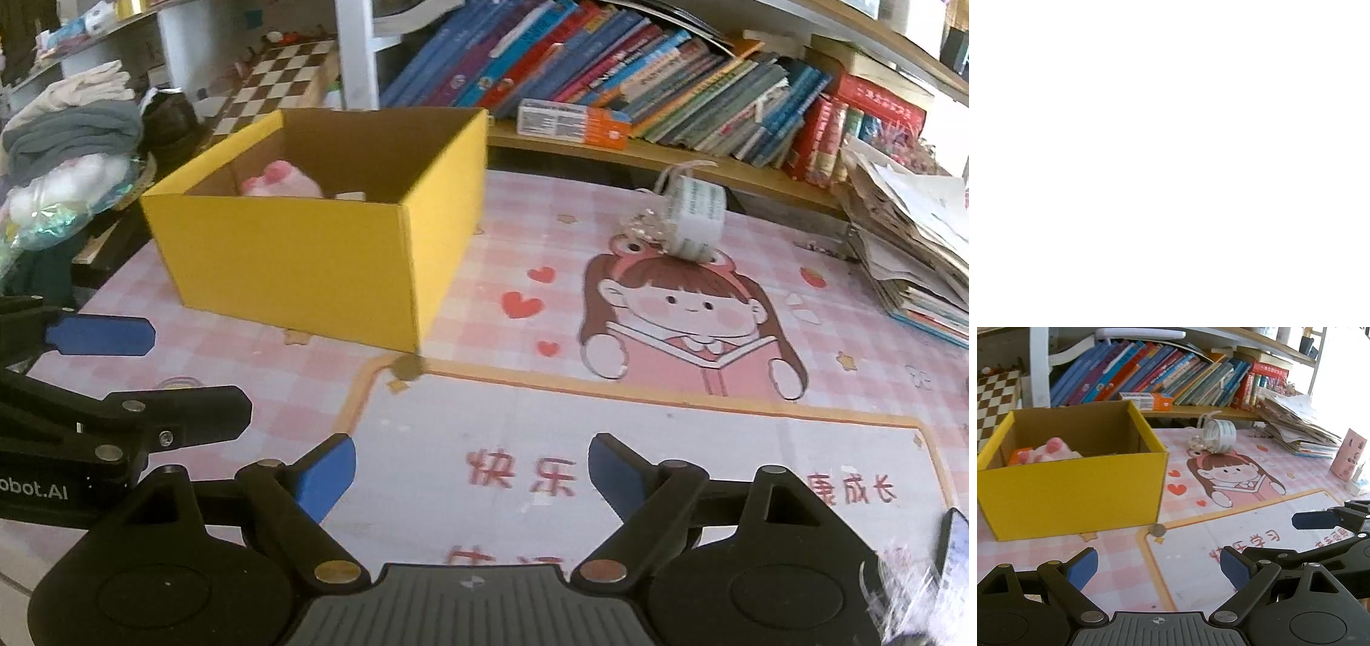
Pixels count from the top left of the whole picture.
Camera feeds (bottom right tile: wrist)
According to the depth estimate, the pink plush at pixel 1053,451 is 10.3 in from the camera.
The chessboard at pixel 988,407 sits 14.4 in from the camera.
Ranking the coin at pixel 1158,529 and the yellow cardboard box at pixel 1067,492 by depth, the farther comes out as the coin.
